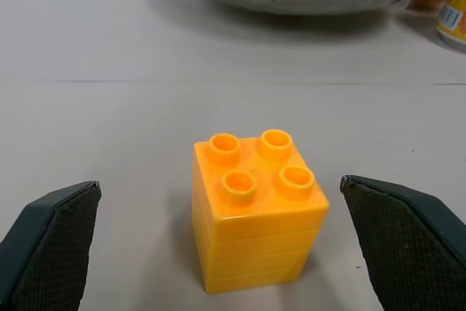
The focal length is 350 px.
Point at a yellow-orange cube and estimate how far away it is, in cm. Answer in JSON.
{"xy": [257, 211], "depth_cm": 9.2}
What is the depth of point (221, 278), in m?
0.11
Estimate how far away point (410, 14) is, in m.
0.31
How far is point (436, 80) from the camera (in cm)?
22.9
